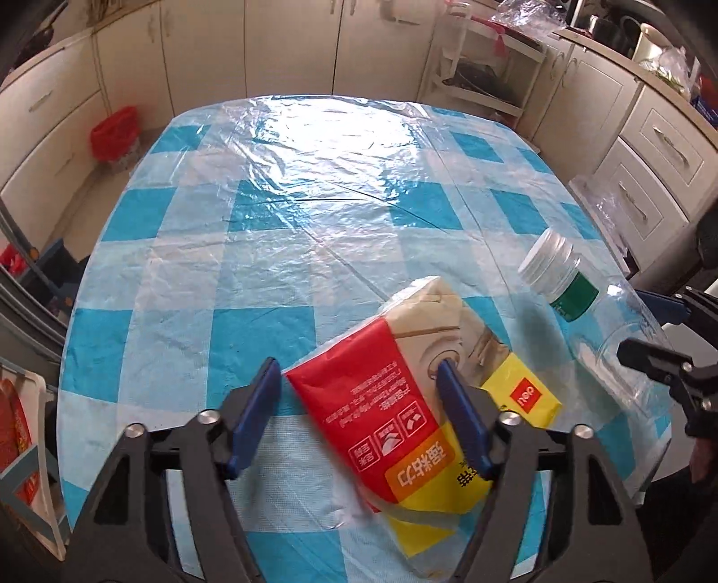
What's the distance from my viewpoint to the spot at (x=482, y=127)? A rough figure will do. roughly 12 inches
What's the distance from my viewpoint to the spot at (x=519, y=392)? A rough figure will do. roughly 5 inches
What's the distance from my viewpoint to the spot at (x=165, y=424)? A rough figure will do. roughly 4 inches
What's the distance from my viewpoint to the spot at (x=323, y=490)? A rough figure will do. roughly 4 inches
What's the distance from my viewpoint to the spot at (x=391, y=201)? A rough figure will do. roughly 8 inches
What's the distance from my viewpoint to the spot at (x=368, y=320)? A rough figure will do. roughly 5 inches
